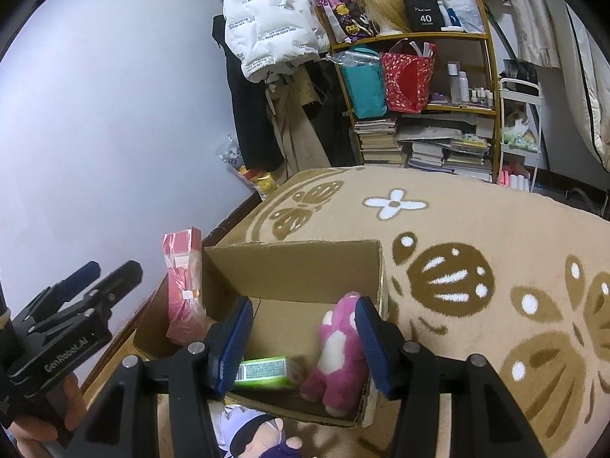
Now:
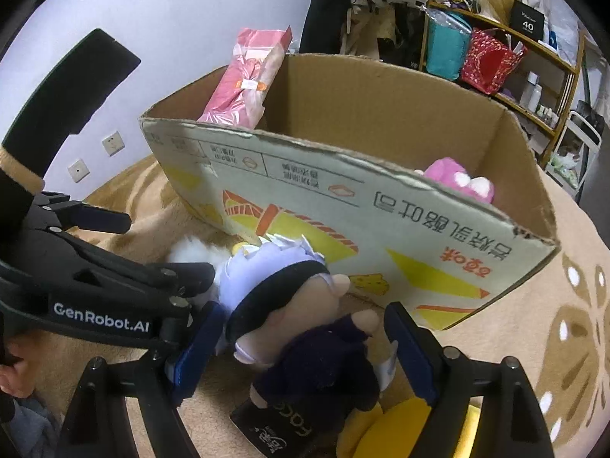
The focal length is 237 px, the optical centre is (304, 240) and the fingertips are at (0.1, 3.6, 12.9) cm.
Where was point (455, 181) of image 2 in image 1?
[349, 323]
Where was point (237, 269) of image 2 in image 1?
[224, 424]
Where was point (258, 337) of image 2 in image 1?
[245, 456]
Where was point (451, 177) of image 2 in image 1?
[347, 318]
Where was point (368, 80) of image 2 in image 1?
[264, 257]
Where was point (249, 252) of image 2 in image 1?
[228, 412]
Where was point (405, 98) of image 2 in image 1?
[294, 263]
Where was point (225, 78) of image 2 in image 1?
[171, 289]
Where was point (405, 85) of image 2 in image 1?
[289, 254]
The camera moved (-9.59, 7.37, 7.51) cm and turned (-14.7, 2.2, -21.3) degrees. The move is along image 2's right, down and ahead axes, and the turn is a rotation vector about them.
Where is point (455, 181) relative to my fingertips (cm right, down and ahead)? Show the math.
Same point in image 1: (349, 323)
Lens distortion: too large to triangulate
Estimated depth: about 14.3 cm
Right of the camera: about 11.0 cm
Down from the camera: about -4.3 cm
From the fingertips = (right, down, depth) - fingertips = (11.0, -4.3, 14.3) - (0.1, 3.6, 12.9) = (10.9, -7.9, 1.4) cm
Between the fingers? no
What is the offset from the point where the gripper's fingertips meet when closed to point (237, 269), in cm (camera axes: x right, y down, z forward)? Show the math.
Same point in image 1: (224, 424)
Lens distortion: too large to triangulate
Estimated depth: about 11.9 cm
Right of the camera = (x - centre x) * depth / focal length = (237 - 304) * 11.9 / 237 = -3.4 cm
Down from the camera = (y - centre y) * depth / focal length = (269 - 240) * 11.9 / 237 = 1.5 cm
From the fingertips = (right, down, depth) - fingertips = (-3.4, 1.5, 11.9) - (0.1, 3.6, 12.9) = (-3.5, -2.1, -1.0) cm
Between the fingers? no
